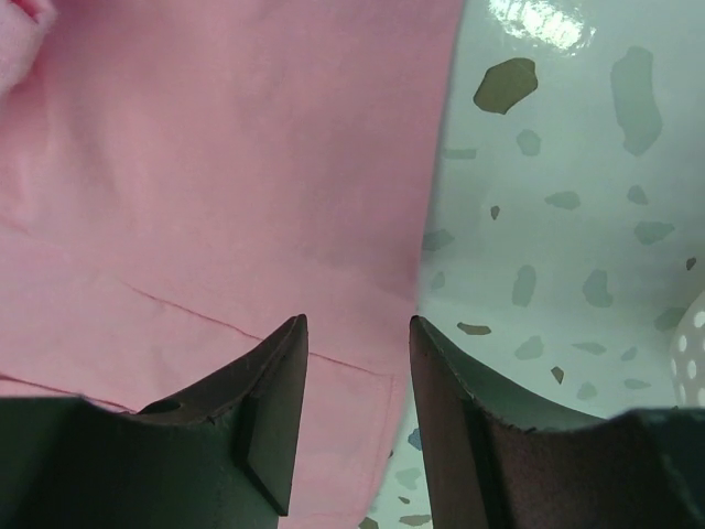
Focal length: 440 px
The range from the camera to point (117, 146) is 0.159 meters.
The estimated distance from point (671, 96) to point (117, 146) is 0.184 meters.
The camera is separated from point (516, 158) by 0.142 meters.
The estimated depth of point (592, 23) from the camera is 0.119 meters.
